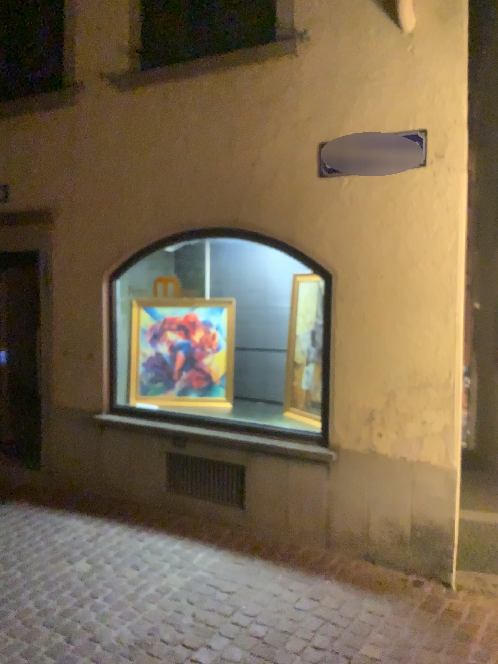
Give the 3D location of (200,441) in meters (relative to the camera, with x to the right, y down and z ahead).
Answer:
(-0.35, 0.84, 4.06)

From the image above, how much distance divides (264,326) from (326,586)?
227 centimetres

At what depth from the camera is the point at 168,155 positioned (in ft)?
13.5

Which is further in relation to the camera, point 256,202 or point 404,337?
point 256,202

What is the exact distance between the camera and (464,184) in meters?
3.11

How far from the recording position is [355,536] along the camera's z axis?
352cm

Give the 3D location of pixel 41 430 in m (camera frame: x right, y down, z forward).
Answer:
(-1.80, 0.92, 4.88)

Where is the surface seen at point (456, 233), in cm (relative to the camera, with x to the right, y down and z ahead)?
(117, -51, 314)

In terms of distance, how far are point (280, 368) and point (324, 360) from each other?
3.76ft

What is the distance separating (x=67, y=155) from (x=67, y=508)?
2817 mm

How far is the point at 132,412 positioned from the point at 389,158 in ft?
8.88

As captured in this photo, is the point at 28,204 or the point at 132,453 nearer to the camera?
the point at 132,453

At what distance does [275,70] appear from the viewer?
12.2 feet

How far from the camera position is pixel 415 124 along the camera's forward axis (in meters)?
3.25

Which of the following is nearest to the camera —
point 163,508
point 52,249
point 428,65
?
point 428,65

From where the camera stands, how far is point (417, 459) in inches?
130

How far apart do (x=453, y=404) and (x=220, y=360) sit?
210 centimetres

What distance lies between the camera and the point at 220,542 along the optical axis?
3.69m

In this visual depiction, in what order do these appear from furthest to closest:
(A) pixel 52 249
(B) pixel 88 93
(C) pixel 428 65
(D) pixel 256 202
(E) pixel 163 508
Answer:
1. (A) pixel 52 249
2. (B) pixel 88 93
3. (E) pixel 163 508
4. (D) pixel 256 202
5. (C) pixel 428 65

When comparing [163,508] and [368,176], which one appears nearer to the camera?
[368,176]

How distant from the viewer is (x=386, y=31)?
131 inches

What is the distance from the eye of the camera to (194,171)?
4027mm

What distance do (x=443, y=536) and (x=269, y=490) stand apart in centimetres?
115
